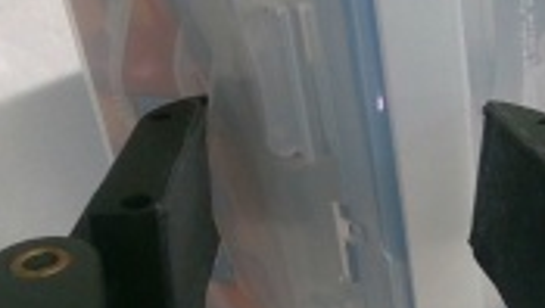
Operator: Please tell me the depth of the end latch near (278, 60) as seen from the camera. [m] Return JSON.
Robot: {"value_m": 0.108}
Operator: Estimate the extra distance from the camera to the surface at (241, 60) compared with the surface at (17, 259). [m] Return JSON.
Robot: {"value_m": 0.041}
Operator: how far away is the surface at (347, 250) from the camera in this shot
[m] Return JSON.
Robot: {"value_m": 0.116}
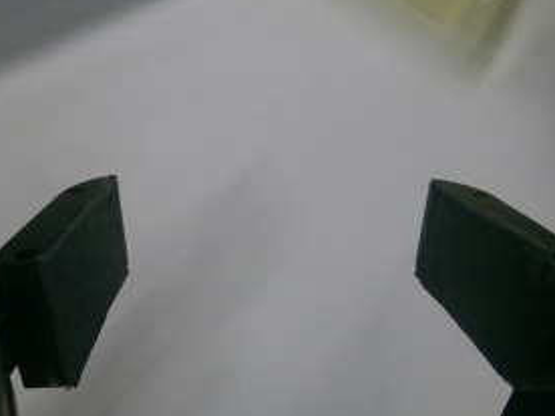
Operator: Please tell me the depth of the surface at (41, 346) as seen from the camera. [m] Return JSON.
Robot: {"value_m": 0.071}
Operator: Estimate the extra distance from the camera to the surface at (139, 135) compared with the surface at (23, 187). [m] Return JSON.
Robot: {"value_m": 0.025}
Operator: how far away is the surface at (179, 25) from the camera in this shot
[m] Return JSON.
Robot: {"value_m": 0.204}
